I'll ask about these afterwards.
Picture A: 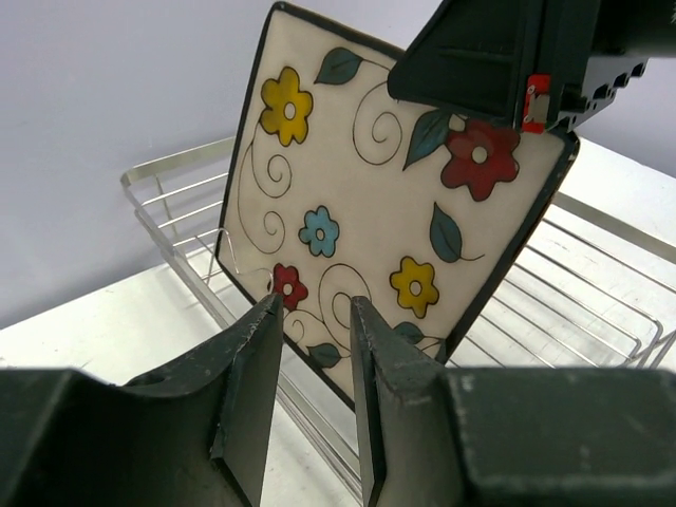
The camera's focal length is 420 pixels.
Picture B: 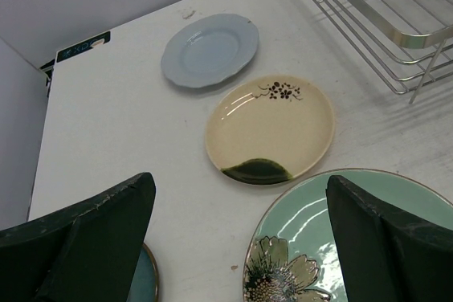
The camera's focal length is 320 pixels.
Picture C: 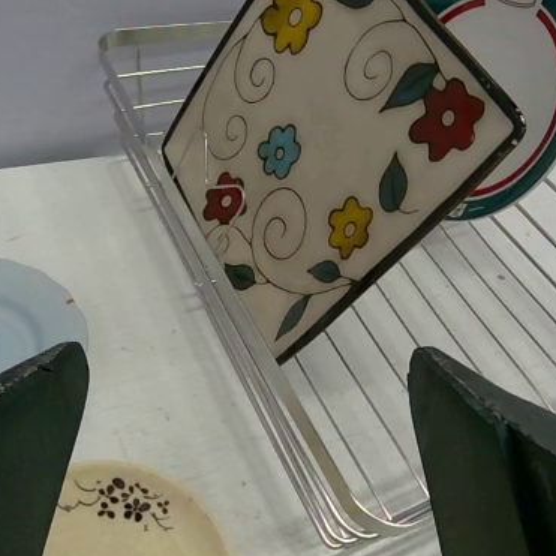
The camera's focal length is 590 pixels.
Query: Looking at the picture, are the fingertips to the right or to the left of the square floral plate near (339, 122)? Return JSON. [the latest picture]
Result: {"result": "left"}
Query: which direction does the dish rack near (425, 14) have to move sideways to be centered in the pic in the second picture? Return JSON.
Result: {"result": "left"}
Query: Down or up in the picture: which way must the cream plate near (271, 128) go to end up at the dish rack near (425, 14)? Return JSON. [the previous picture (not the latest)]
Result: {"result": "up"}
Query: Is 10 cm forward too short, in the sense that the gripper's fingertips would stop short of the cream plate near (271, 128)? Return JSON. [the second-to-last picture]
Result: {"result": true}
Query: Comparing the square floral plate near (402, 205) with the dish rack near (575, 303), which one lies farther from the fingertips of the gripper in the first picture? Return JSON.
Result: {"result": "dish rack"}
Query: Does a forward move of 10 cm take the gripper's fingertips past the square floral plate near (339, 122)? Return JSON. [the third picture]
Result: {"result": false}
